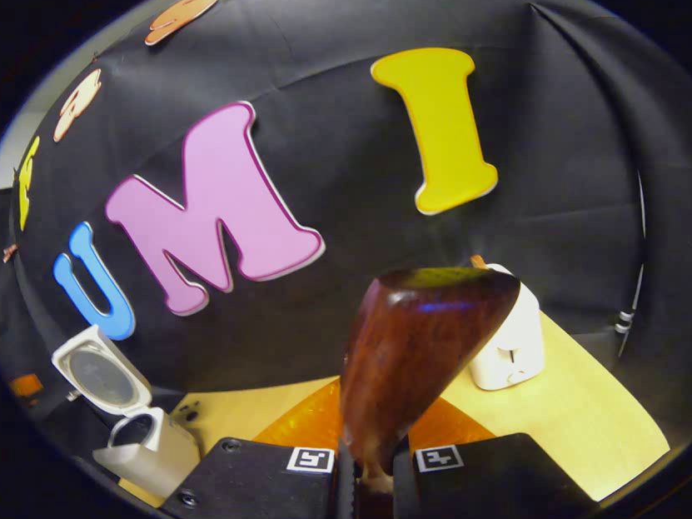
Q: Work out how far the spot at (536, 244) is from the camera's viewpoint.
a) 411 mm b) 807 mm
A: a)
Q: Given the spot at (170, 162) and the wooden spoon seen at (424, 346), return the one closer to the camera.
a) the spot at (170, 162) b) the wooden spoon seen at (424, 346)
A: b)
Q: Hey, which is nearer the camera, the spot at (351, 461) or the spot at (275, 69)?
a) the spot at (275, 69) b) the spot at (351, 461)
A: b)
Q: How far is the wooden spoon seen at (424, 346) located from the spot at (275, 69)?
a) 873 mm b) 414 mm
A: b)
Q: Depth reading at the spot at (445, 147)?
a) 340 mm b) 165 mm
A: a)
Q: What's the z-distance of the spot at (291, 396) from the camera?
a) 1086 mm b) 559 mm c) 287 mm
A: b)
Q: What's the depth of the spot at (561, 260) in this frame?
a) 215 mm b) 394 mm c) 724 mm d) 117 mm
A: b)
Q: How long would a straight line from the spot at (561, 260) to the spot at (351, 461) be?
a) 536 mm b) 907 mm
A: a)
